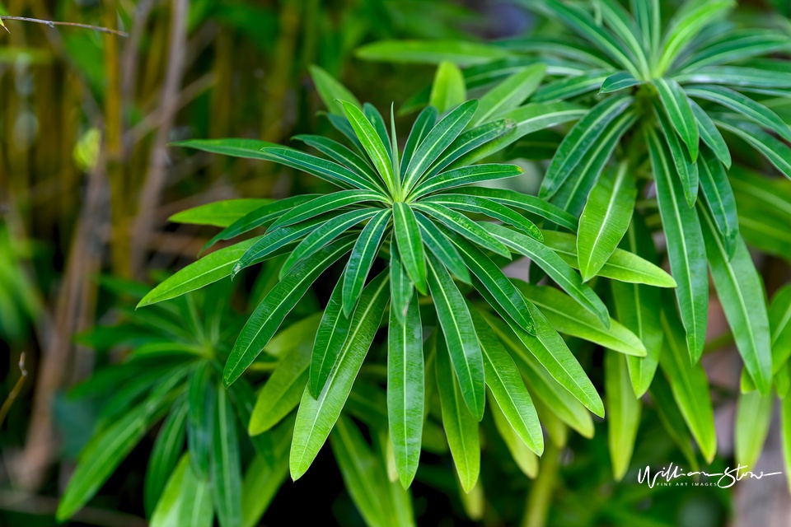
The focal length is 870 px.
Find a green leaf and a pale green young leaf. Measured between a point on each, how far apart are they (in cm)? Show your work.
Green leaf: pixel (682, 249), depth ≈ 46.0 cm
Pale green young leaf: pixel (337, 380), depth ≈ 42.2 cm
Difference in the image plane ≈ 19.2 cm
Depth difference = 46.0 − 42.2 = 3.8 cm
Straight-line distance = √(difference in the image plane² + depth difference²) = √(19.2² + 3.8²) = 19.6 cm
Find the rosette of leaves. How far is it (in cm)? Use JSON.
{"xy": [412, 285], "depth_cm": 40.1}
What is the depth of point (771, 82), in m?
0.485
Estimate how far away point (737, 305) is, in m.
0.471
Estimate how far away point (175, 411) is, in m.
0.538
